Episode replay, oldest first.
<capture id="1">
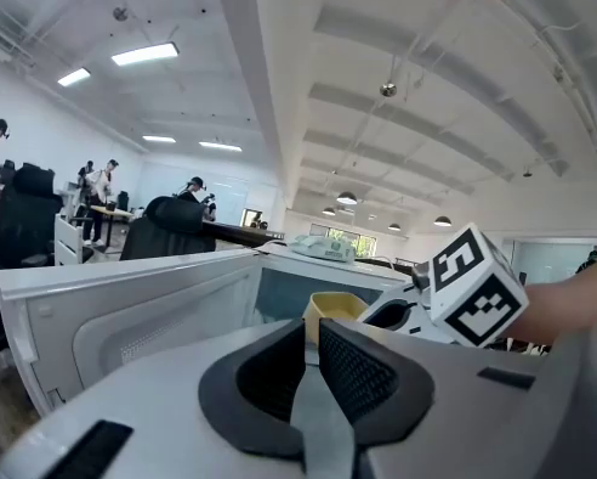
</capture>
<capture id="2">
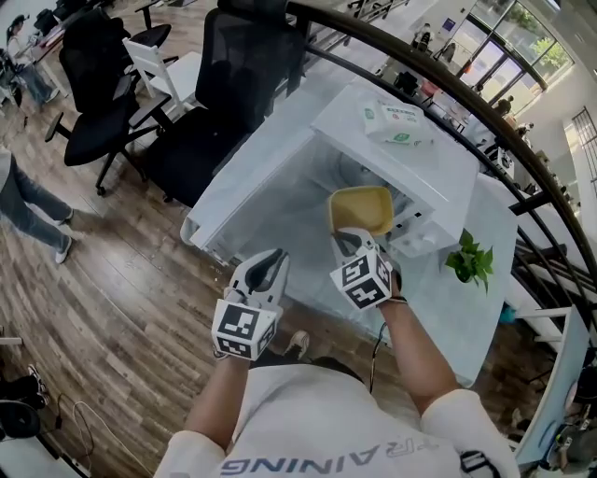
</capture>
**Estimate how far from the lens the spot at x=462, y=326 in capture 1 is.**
around 0.10 m

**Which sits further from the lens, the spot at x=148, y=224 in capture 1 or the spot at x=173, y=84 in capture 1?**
the spot at x=173, y=84 in capture 1

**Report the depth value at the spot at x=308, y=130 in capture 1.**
around 4.34 m

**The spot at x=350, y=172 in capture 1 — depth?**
around 5.56 m

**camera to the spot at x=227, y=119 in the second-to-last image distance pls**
around 4.37 m

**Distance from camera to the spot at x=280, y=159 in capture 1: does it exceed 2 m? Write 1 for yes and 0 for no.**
1

